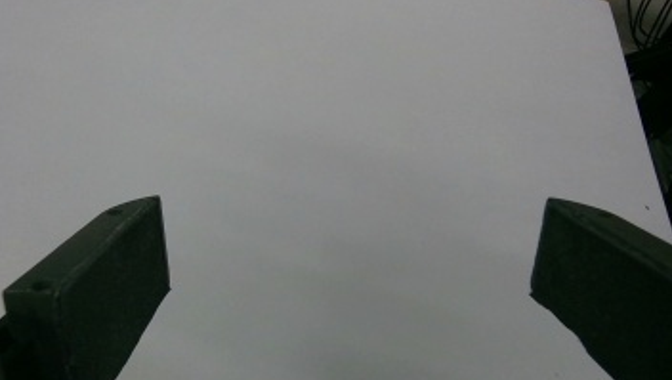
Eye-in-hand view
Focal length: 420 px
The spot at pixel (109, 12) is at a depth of 24.4 cm.
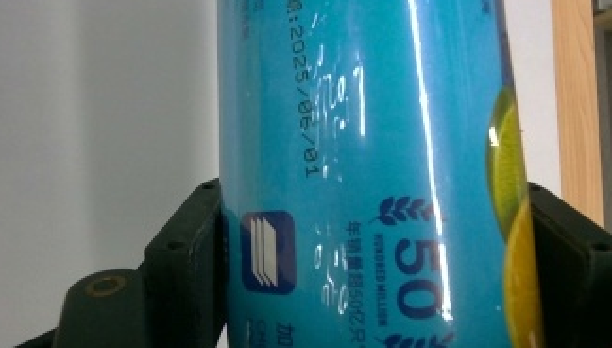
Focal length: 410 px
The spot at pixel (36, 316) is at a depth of 20.9 cm.
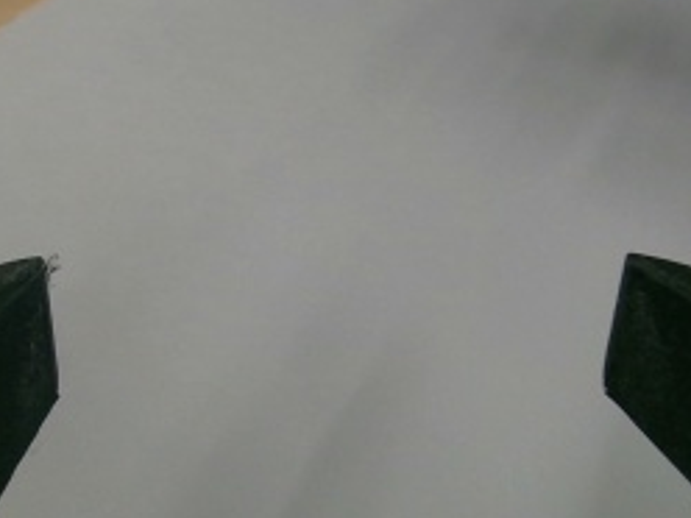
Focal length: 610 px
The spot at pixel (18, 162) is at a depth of 27.6 cm.
